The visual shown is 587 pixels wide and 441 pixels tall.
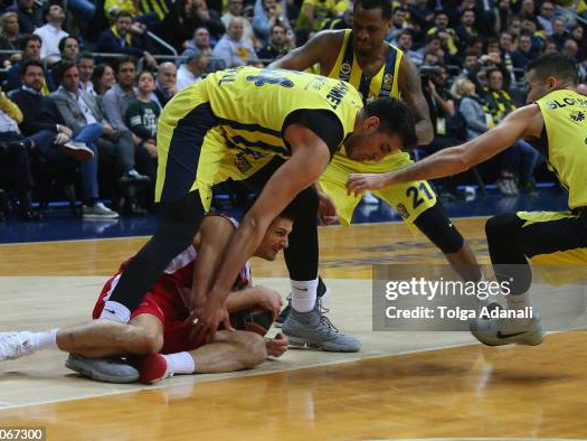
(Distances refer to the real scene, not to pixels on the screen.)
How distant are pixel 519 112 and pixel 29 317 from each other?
2.88 meters

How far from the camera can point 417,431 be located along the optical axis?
4.17 m

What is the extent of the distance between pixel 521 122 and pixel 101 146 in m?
7.99

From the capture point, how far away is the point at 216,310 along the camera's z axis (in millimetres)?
5024

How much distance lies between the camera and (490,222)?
18.2 ft

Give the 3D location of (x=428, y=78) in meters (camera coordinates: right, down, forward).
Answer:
(1.75, -1.82, 15.42)

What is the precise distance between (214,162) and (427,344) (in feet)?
4.79

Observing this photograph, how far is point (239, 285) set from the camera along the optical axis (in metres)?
5.61

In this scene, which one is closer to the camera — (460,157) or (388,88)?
(460,157)

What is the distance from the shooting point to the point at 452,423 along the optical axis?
4284 millimetres

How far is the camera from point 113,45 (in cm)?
1440

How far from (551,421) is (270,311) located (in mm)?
1673

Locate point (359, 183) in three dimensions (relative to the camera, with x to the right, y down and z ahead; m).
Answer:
(0.30, -0.17, 5.40)

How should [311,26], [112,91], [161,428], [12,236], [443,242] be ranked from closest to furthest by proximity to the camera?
[161,428] → [443,242] → [12,236] → [112,91] → [311,26]

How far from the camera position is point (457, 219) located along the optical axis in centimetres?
1284

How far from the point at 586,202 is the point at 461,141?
10407mm

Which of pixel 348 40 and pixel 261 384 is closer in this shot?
pixel 261 384

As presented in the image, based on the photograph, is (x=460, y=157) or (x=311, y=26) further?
(x=311, y=26)

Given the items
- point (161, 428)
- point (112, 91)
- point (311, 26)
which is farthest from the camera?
point (311, 26)

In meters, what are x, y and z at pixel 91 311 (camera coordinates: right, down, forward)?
(-1.15, 0.52, 6.81)

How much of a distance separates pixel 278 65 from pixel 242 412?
2.89 meters

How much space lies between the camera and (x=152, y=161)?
13008mm

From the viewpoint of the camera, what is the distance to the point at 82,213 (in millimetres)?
12941
